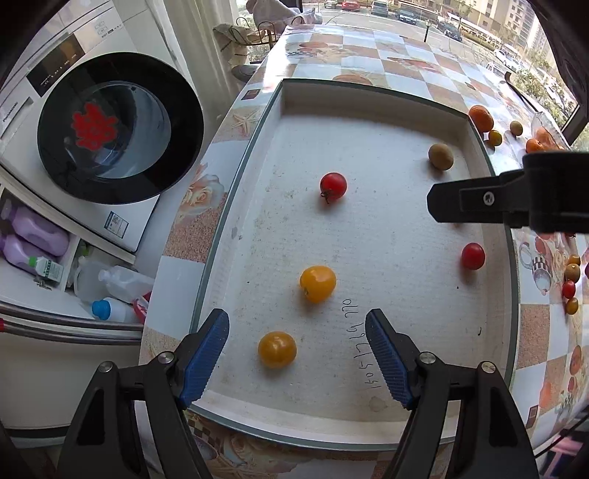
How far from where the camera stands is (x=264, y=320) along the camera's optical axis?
0.468 ft

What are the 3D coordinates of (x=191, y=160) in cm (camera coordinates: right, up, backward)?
(-28.5, 24.6, -53.0)

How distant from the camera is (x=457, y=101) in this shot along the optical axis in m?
0.217

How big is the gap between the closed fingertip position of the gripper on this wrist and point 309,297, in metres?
0.011

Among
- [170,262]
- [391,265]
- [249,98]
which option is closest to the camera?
[391,265]

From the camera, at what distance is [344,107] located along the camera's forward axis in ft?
0.669

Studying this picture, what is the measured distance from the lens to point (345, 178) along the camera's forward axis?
0.523 ft

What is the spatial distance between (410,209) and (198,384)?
176 mm

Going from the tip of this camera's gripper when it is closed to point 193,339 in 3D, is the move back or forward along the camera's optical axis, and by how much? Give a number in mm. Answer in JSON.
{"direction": "back", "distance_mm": 47}

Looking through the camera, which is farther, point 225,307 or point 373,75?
point 373,75

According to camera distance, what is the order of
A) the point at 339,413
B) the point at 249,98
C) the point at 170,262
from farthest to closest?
the point at 249,98, the point at 170,262, the point at 339,413

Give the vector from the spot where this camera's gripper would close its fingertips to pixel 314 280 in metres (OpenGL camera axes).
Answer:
(0.010, 0.018, 0.000)

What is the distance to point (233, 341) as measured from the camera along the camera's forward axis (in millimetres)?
140

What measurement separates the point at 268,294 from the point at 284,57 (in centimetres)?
37.0

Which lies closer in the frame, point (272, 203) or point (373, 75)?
point (272, 203)

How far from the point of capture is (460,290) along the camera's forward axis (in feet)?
0.447

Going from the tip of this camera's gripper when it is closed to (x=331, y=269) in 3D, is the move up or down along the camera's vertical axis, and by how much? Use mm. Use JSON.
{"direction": "up", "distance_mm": 23}

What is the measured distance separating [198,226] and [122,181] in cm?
59.0

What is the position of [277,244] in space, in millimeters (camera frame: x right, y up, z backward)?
(-13, 5, -159)

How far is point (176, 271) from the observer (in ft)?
0.538

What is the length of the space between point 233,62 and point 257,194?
3.141 ft

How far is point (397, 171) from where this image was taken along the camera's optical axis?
0.173 metres

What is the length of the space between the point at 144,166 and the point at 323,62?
56.2 cm

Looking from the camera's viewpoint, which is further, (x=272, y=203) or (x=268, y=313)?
(x=272, y=203)

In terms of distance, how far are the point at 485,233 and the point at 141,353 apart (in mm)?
309

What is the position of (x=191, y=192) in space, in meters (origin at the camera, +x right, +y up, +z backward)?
(-0.098, 0.055, -0.189)

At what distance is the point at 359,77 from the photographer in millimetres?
236
